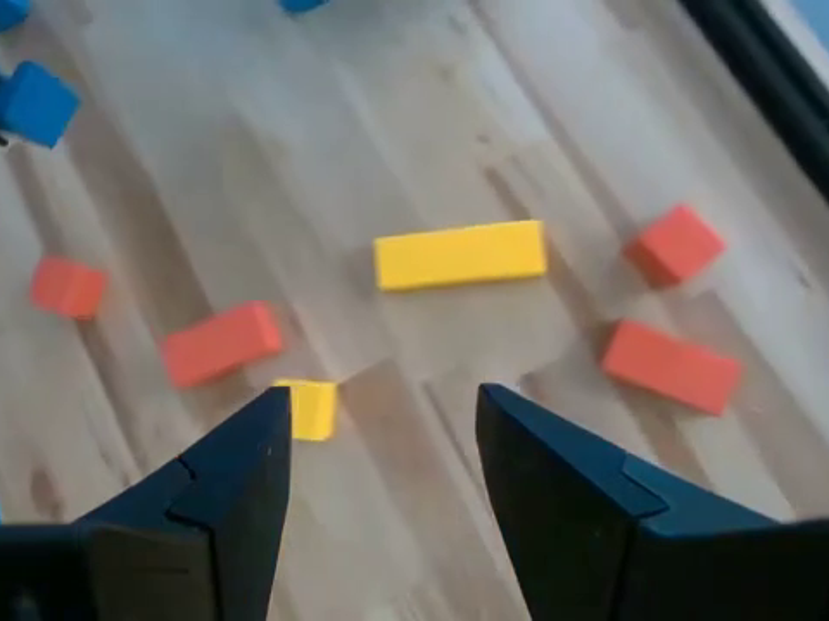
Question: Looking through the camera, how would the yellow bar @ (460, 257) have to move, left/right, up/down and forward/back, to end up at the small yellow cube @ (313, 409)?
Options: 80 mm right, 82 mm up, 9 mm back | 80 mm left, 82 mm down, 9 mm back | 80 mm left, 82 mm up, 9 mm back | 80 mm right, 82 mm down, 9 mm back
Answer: 80 mm left, 82 mm down, 9 mm back

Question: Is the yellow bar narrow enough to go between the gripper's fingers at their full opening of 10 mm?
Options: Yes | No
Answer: No

